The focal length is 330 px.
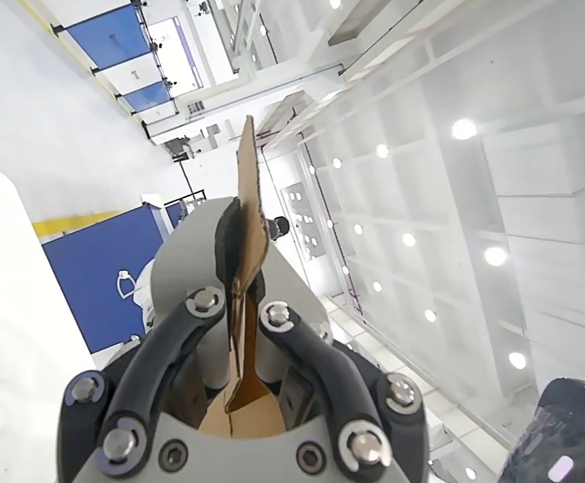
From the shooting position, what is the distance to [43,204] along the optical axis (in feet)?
6.591

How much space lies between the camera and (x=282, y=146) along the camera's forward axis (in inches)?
313.55

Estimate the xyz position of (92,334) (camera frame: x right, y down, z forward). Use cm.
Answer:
(-104.9, 49.4, 157.8)

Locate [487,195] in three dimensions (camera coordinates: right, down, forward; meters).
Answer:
(2.398, -0.577, 4.348)

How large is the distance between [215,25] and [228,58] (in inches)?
29.21

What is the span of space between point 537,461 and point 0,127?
275.9 centimetres

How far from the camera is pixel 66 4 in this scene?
10.386 feet

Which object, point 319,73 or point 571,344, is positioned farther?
point 319,73

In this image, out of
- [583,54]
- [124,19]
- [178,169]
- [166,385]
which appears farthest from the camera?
[178,169]

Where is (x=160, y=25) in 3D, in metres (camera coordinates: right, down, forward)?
(-2.658, -4.447, 6.102)

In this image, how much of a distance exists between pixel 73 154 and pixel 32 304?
2848 millimetres

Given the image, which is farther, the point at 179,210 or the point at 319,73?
the point at 319,73

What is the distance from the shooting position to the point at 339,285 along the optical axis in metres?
8.405

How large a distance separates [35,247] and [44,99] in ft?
9.147

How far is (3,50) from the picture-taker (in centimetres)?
206.1

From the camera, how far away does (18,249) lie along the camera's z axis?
61.4 cm

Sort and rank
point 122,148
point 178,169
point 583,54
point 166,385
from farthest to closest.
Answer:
point 178,169 → point 122,148 → point 583,54 → point 166,385

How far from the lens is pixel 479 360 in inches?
213.27

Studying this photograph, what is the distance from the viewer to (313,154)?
7.938 m

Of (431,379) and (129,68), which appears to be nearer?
(129,68)

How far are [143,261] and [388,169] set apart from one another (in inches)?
195.30

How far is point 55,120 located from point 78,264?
6.496ft

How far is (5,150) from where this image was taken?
5.744 ft
